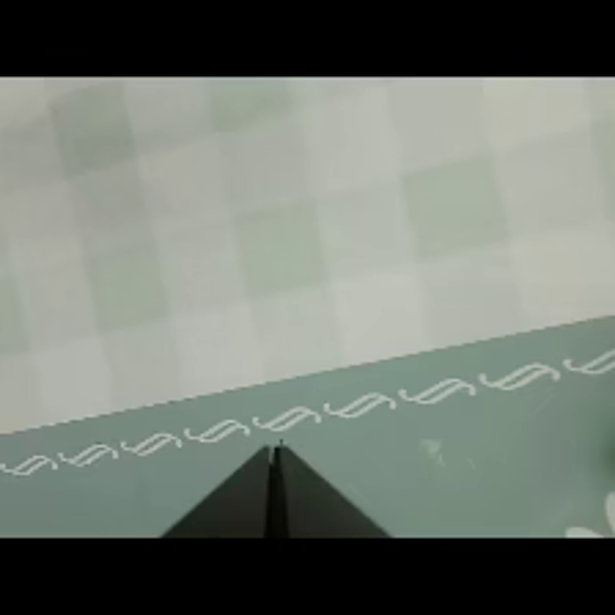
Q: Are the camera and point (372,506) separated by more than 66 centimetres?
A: no
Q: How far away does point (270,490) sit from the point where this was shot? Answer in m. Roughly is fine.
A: 0.17 metres
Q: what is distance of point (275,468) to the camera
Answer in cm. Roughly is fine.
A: 18 centimetres
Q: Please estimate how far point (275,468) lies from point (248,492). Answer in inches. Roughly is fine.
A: 1 inch
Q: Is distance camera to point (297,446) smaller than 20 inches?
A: yes
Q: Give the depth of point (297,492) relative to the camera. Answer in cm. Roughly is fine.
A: 16 centimetres
